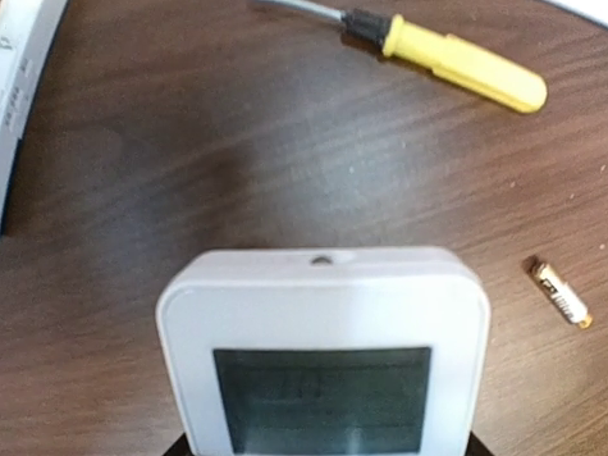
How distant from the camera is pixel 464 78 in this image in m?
0.179

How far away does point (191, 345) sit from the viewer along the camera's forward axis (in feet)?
0.218

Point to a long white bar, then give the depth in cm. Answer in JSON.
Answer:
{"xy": [7, 87], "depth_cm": 16.4}

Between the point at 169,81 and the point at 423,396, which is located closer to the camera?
the point at 423,396

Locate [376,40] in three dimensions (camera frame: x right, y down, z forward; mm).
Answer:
(32, -83, 177)

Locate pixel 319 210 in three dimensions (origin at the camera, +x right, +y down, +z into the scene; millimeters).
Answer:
(7, -8, 188)

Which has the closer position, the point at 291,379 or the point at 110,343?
the point at 291,379

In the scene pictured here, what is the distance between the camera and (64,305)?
7.37 inches

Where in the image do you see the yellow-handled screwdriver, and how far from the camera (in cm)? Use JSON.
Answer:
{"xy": [442, 46], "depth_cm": 17.4}

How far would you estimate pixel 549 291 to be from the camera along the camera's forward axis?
18.4cm

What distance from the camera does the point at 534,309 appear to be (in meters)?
0.189

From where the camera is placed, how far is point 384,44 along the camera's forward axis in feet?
0.578

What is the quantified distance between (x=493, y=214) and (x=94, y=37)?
0.215m

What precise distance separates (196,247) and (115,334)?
59 mm

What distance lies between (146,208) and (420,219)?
124 mm

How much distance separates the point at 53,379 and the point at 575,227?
278 mm

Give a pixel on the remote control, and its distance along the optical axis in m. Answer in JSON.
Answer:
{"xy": [324, 358], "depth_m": 0.066}

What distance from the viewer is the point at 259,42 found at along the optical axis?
188 mm

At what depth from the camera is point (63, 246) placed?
187 millimetres
